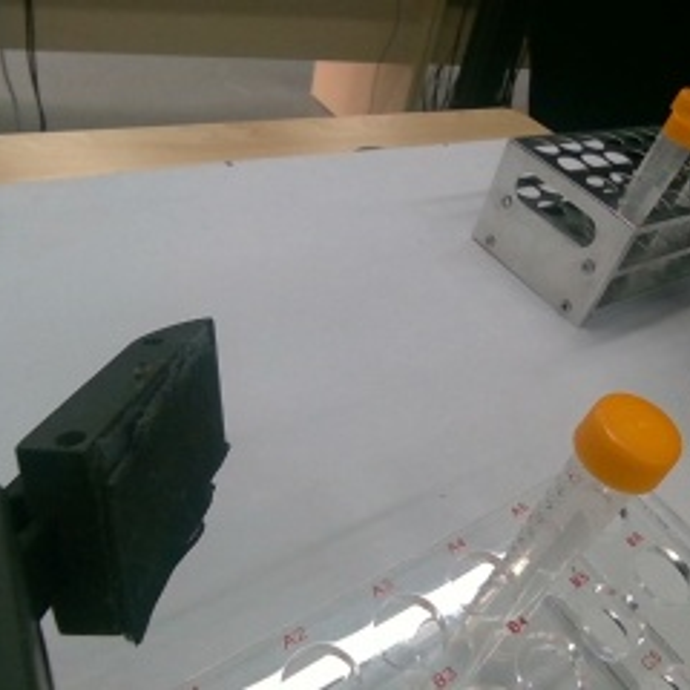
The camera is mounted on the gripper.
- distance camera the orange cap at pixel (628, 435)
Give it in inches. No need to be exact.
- 5 inches.
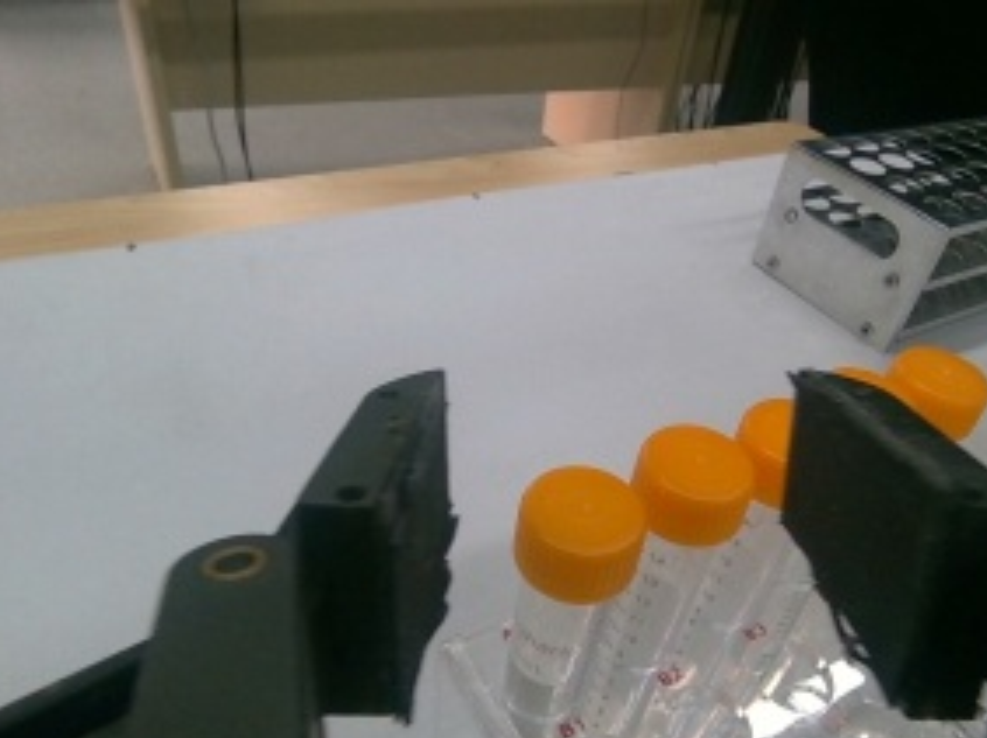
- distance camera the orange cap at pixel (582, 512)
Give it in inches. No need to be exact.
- 5 inches.
